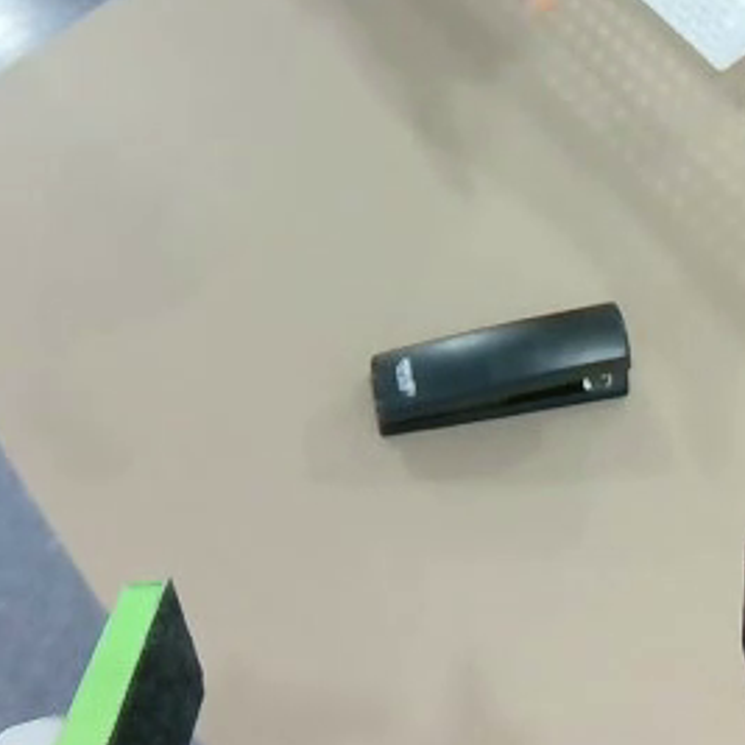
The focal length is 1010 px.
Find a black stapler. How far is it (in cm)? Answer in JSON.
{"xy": [556, 361], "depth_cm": 43.2}
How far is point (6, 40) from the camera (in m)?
1.704
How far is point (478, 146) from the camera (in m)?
0.525
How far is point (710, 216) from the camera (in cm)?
50.8
